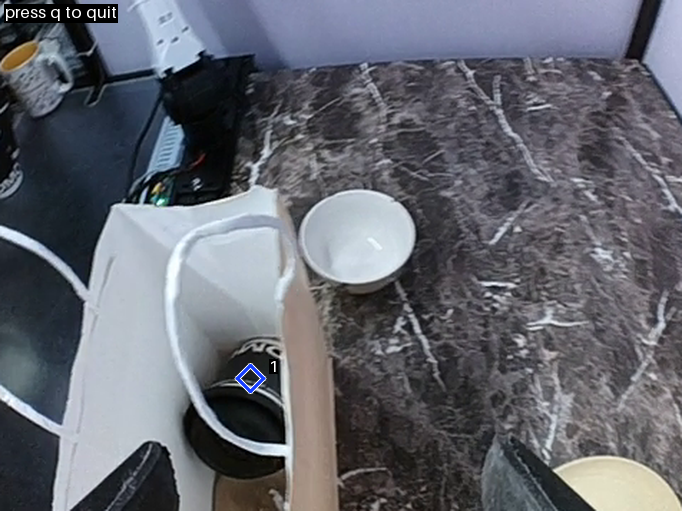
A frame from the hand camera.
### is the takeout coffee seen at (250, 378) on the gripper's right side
No.

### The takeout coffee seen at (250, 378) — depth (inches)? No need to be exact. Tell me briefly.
Depth: 14 inches.

